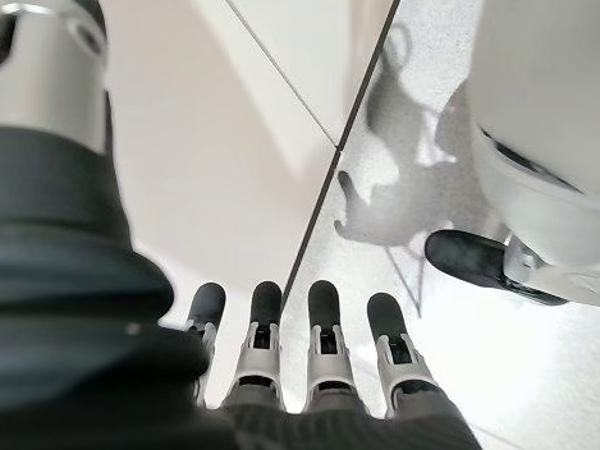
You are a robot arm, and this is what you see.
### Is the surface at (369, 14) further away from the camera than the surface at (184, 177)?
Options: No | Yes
Yes

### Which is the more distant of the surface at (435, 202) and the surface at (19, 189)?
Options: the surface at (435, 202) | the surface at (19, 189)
the surface at (435, 202)

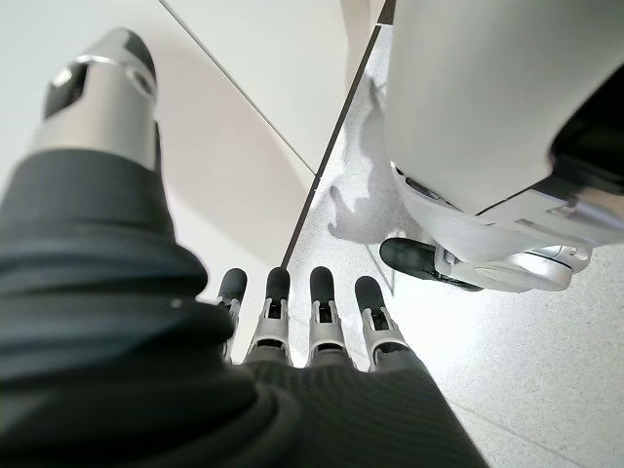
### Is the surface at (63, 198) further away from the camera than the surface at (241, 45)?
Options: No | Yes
No

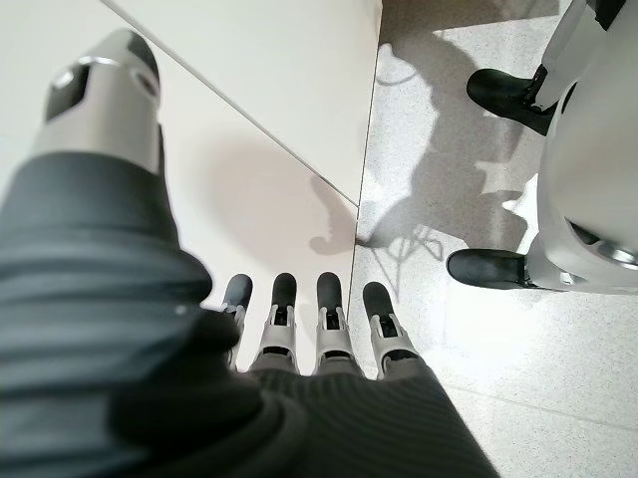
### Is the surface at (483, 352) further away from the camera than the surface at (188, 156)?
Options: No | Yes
Yes

